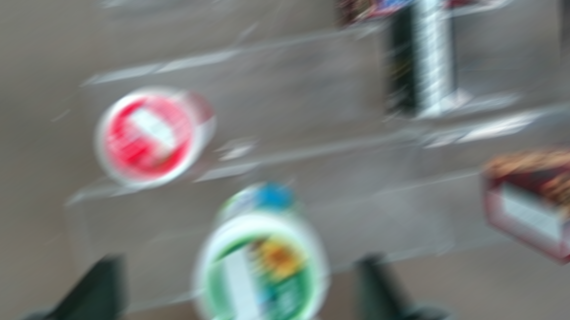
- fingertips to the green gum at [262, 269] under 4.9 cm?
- Yes.
